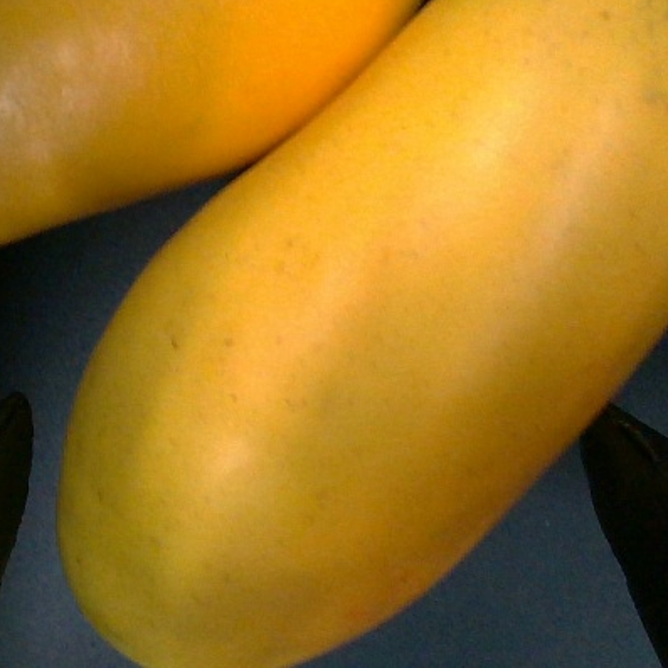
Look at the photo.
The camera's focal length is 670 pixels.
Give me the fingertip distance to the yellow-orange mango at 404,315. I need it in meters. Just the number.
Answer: 0.035
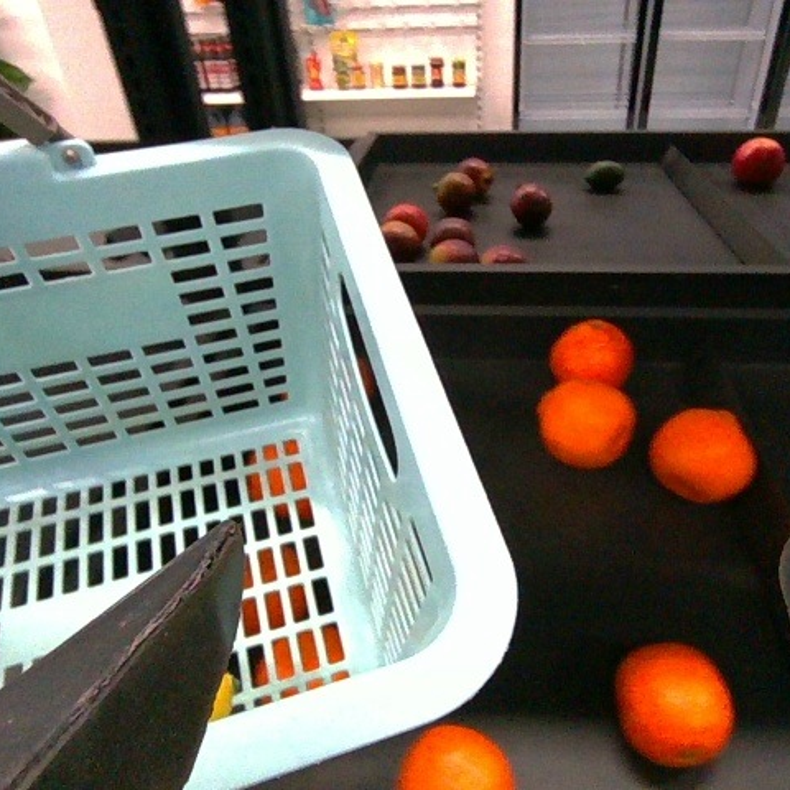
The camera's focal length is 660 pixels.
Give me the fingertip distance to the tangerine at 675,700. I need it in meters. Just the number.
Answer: 0.395
